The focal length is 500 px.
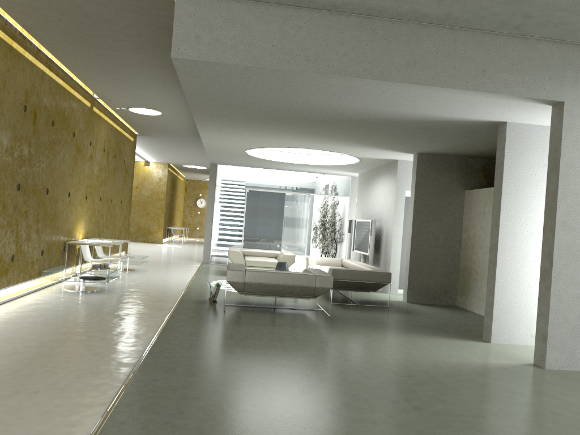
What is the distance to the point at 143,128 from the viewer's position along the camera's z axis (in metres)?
12.4

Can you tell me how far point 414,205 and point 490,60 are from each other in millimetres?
4285

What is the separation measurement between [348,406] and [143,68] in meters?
5.58

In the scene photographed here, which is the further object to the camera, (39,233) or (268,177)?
(268,177)

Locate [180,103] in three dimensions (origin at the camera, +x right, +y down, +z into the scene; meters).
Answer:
(-2.01, -2.10, 9.23)

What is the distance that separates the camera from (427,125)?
6.68m

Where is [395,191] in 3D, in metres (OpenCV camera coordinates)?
(2.12, -0.52, 10.09)

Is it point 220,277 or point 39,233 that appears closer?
point 39,233

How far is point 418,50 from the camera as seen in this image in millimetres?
4884

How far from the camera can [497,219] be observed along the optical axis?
6.17 meters

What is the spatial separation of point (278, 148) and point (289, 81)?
21.7 ft

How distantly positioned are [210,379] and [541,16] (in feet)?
14.0

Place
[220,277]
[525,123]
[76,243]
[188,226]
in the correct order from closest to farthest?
[525,123] < [76,243] < [220,277] < [188,226]

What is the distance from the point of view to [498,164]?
6.25 m

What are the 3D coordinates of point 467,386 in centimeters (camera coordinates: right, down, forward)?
(151, 143, 427)

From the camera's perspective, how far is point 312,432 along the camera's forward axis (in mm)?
3072

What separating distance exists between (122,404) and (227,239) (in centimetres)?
1038

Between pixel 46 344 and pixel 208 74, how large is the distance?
299 cm

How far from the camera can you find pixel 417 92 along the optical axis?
16.8 feet

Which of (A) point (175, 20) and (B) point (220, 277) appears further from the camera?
(B) point (220, 277)

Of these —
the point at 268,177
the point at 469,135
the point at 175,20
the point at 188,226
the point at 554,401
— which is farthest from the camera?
the point at 188,226

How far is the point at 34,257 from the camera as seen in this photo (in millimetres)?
7045

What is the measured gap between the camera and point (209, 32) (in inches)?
183
